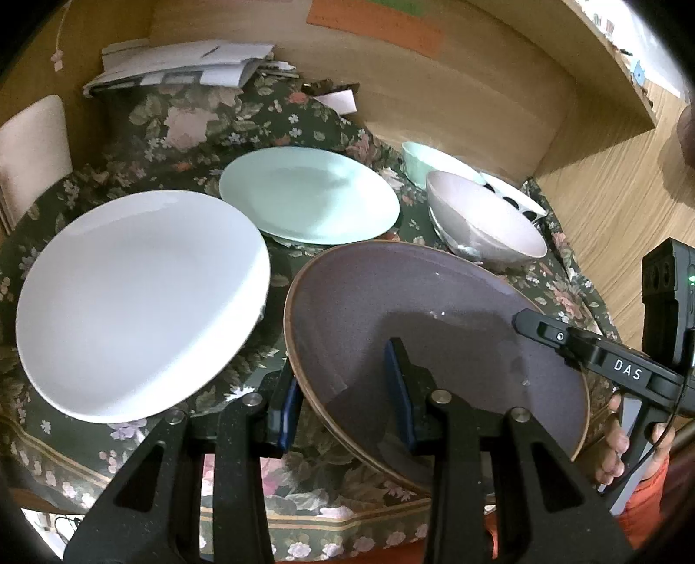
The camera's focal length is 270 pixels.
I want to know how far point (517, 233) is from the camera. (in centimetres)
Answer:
27.1 cm
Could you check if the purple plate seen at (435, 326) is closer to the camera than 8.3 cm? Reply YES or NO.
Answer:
NO
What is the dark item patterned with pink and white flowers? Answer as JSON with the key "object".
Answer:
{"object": "floral tablecloth"}
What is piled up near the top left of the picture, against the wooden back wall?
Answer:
It is a stack of papers.
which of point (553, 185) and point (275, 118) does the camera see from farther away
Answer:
point (553, 185)
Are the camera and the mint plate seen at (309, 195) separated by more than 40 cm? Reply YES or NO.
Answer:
NO
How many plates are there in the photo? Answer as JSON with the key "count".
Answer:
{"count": 3}
